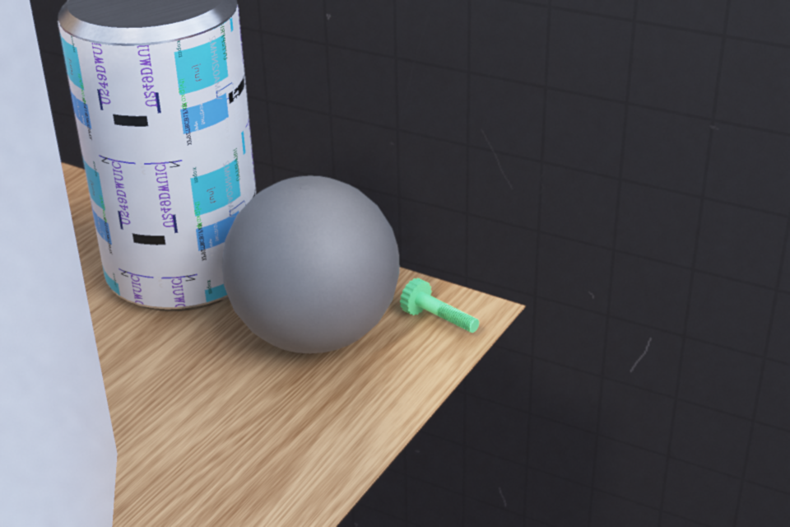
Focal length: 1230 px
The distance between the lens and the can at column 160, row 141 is 45.2 centimetres.
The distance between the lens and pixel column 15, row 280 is 28.2 centimetres.
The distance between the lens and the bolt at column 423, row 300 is 48.6 centimetres.
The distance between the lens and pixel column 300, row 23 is 66.0 centimetres.
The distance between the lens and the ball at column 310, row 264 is 43.1 centimetres.
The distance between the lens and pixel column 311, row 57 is 66.8 centimetres.
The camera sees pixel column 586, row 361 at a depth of 68.4 centimetres.
